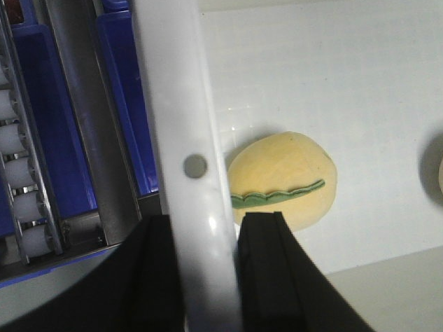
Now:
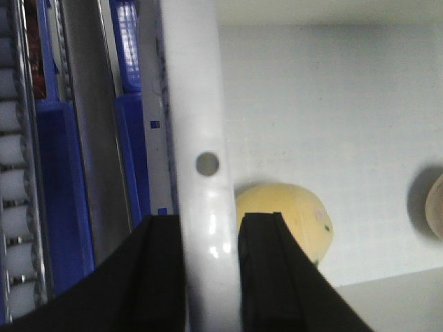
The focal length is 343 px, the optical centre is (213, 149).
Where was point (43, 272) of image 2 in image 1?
[42, 182]
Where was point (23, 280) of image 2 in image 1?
[25, 191]
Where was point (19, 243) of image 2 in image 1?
[15, 158]
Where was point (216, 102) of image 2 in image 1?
moved
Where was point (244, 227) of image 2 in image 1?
on the gripper
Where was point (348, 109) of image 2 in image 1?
[324, 13]
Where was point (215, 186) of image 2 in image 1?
moved
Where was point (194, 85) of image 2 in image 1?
moved
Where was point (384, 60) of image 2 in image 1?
out of view
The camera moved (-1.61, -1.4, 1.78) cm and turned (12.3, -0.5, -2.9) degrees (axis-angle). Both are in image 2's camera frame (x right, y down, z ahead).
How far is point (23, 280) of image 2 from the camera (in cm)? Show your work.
Match in image 1: (25, 191)
Lens distortion: small
Without the rotation = (25, 191) rotated by (-12.3, 0.5, 2.9) degrees = (16, 258)
Shift in y = 258 − 280 = -22 px
Pixels from centre = 258 − 149 = 109 px
Depth = (focal length × move down − pixels from centre × move ahead) ÷ shift = (343 × (-1.4) − 109 × 1.78) ÷ (-22) = (-480.2 − 194.02) ÷ (-22) = -674.22 ÷ (-22) = 30.6 cm
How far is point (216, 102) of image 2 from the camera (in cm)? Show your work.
Match in image 1: it moved, so can't triangulate
Depth by eye ≈ 9.2 cm
